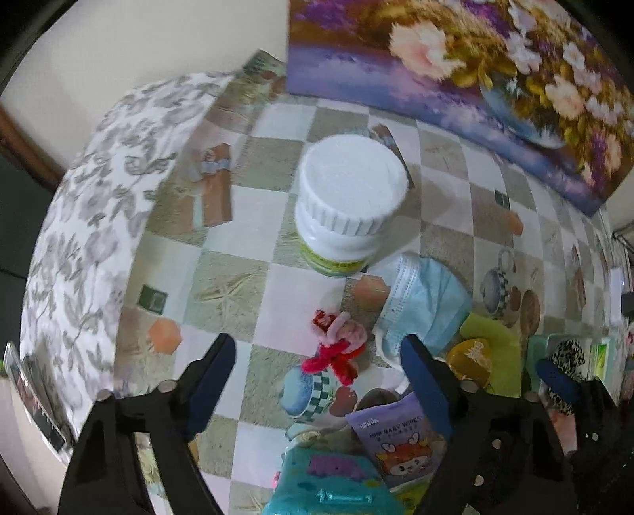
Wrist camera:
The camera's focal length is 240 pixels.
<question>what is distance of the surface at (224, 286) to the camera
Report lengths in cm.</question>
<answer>I'd say 19.1 cm.</answer>
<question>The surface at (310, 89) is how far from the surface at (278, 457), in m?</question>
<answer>Around 0.392 m.</answer>
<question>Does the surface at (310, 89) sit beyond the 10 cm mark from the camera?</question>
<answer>yes</answer>
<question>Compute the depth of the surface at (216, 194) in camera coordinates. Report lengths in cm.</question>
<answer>About 20.8 cm.</answer>
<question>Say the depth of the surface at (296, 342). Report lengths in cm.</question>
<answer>Depth: 18.4 cm.</answer>
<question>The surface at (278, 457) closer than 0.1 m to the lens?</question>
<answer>no</answer>
